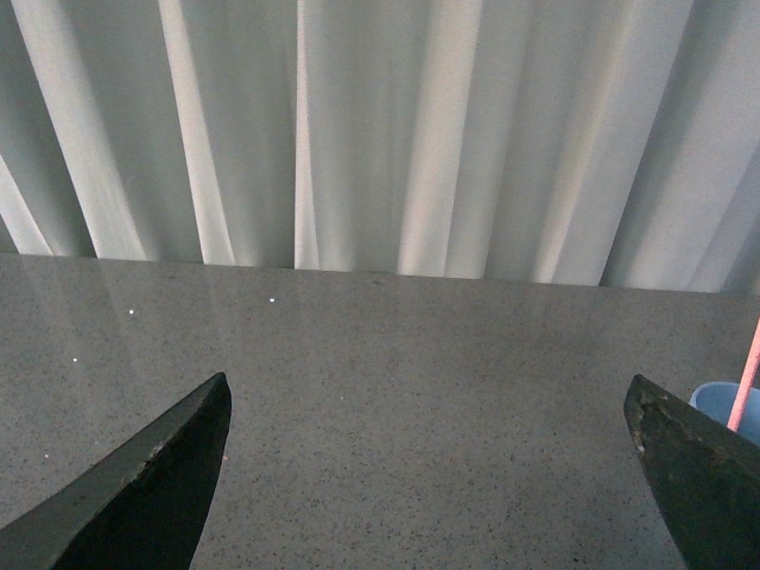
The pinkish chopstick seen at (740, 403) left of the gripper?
no
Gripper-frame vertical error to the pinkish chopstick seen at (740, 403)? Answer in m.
down by 0.145 m
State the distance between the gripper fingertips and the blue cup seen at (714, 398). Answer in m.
0.355 m
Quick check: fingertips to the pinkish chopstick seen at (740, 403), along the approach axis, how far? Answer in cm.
15.0 cm
